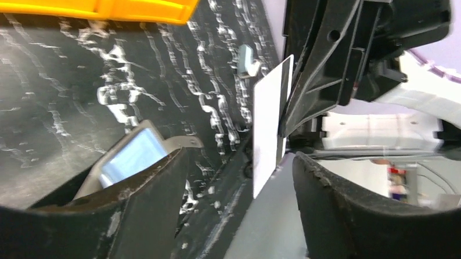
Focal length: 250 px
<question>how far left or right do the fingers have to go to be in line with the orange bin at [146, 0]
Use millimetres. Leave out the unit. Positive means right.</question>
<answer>-106</answer>
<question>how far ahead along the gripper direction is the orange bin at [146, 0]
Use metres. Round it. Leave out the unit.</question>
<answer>0.20</answer>
